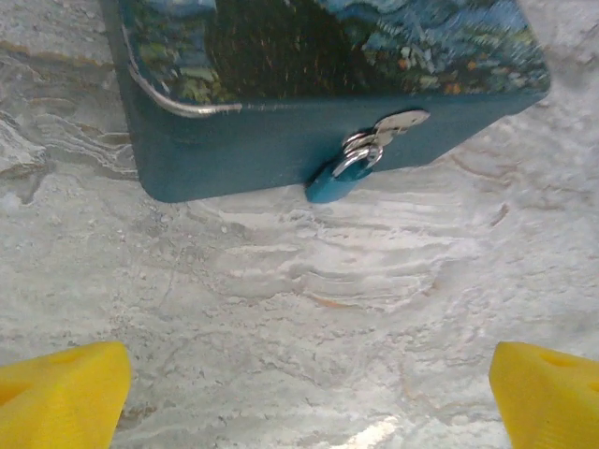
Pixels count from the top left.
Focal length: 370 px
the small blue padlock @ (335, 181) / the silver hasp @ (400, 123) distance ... 4.1 cm
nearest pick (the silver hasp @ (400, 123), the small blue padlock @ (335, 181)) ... The silver hasp
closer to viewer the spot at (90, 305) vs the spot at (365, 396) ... The spot at (90, 305)
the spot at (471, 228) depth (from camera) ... 22.1 cm
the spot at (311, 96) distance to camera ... 10.4 cm
